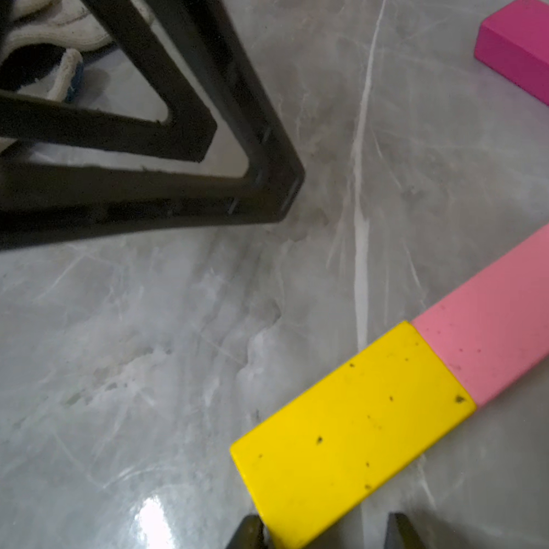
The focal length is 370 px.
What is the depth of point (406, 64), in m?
0.177
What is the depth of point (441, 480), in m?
0.103
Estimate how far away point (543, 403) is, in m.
0.109
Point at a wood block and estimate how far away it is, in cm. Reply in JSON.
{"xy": [330, 447], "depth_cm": 9.6}
